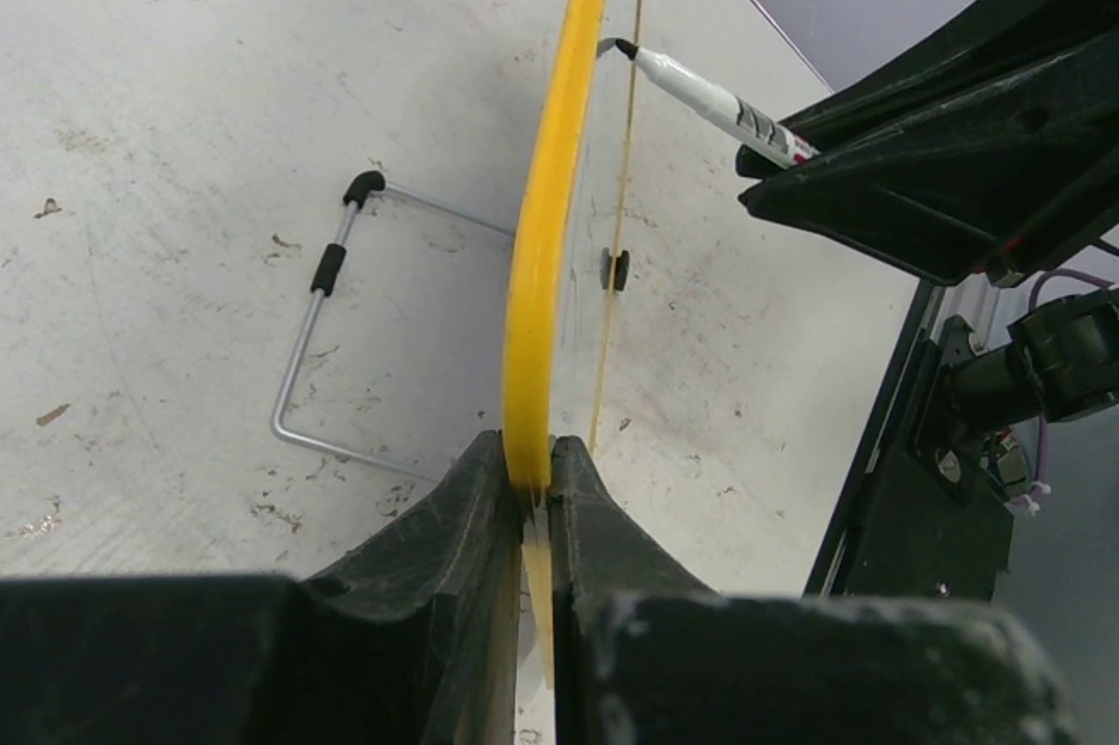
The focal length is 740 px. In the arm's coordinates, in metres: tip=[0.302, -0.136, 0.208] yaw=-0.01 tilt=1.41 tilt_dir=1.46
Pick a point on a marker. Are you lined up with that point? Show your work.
Marker: at (720, 108)
Spot straight below the gripper: (292, 603)
Gap right in the picture ≈ 0.050 m
Gap up in the picture ≈ 0.113 m
Picture right, in the arm's axes = (cos(yaw), sin(yaw)) = (cos(-0.01), sin(-0.01)) = (1.000, -0.010)
Picture up, in the arm's axes = (-sin(yaw), cos(yaw)) = (0.010, 1.000)
Move = gap right × picture right + gap up × picture up = 0.050 × (1.000, -0.010) + 0.113 × (0.010, 1.000) = (0.051, 0.113) m
Goal = tip + move = (0.302, -0.136) + (0.051, 0.113) = (0.353, -0.023) m
Length of the move = √(0.051² + 0.113²) = 0.124 m
Lined up (within 0.02 m)? 0.124 ≥ 0.02, so no
